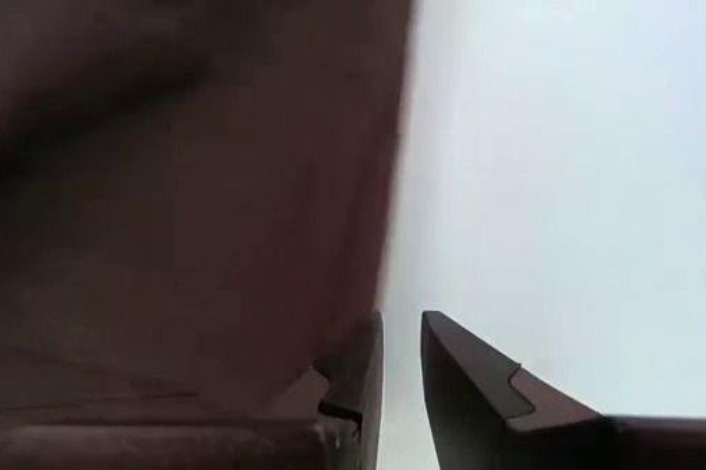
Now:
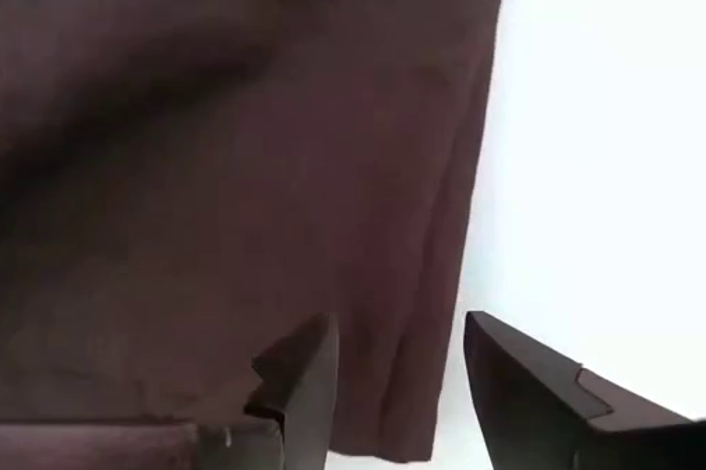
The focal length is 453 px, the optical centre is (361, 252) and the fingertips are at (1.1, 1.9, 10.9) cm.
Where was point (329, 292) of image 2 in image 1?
[270, 286]
